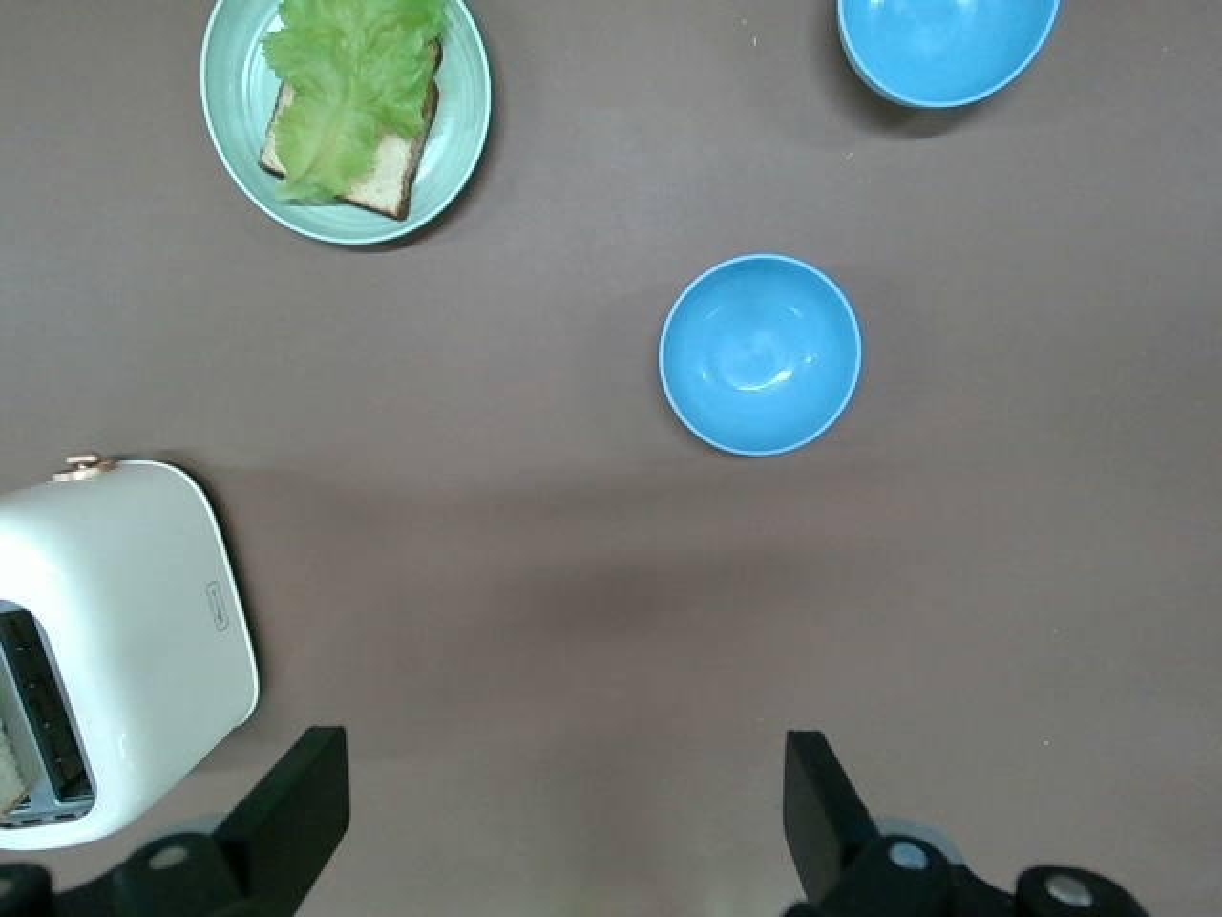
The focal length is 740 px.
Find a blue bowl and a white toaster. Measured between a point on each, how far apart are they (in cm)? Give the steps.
Blue bowl: pixel (760, 339), depth ~ 53.1 cm
White toaster: pixel (128, 673), depth ~ 45.7 cm
Gap in the image plane ~ 46.3 cm
Depth gap = 53.1 - 45.7 = 7.4 cm
Total distance = sqrt(gap in the image plane**2 + depth gap**2) = sqrt(46.3**2 + 7.4**2) = 46.9 cm
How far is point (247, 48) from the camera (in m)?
0.50
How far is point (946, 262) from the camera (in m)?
0.53
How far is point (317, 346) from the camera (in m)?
0.55
